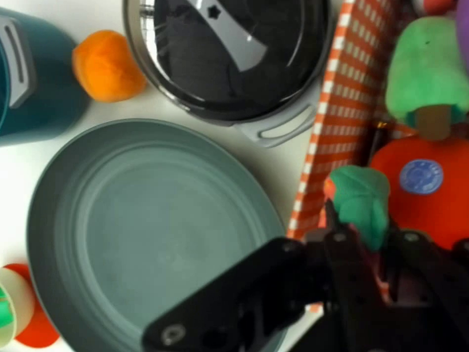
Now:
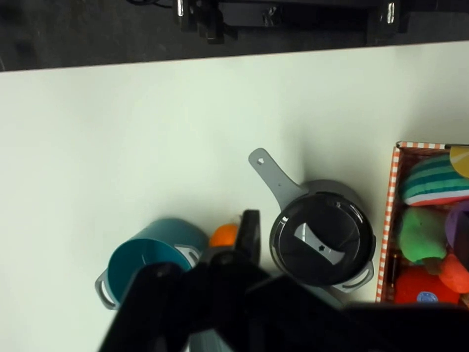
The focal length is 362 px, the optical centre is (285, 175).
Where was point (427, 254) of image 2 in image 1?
[439, 80]
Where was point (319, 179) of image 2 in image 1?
out of view
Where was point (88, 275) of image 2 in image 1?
out of view
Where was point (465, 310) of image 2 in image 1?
on the gripper
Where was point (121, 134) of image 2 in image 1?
out of view
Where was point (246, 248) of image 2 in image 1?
on the gripper
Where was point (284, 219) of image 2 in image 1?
out of view
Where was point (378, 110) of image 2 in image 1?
out of view
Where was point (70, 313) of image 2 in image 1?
out of view
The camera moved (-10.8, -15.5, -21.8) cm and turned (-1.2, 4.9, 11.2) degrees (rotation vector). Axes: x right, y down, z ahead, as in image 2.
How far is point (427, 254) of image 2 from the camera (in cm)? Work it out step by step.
Same point in image 1: (439, 80)
Lens distortion: small
Corrected for the turn = (439, 80) rotated by (1.2, -4.9, -11.2) degrees = (383, 50)
Parallax in y = 50 - 254 = -204 px
Pixels from centre = 50 - 175 = -125 px
Depth = (focal length * move down - pixels from centre * move ahead) / parallax = (362 * (-15.5) - (-125) * (-21.8)) / (-204) = (-5611 - 2725) / (-204) = -8336 / (-204) = 40.9 cm
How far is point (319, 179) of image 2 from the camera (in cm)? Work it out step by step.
Same point in image 1: out of view, so can't triangulate
Depth by eye ≈ 48.3 cm
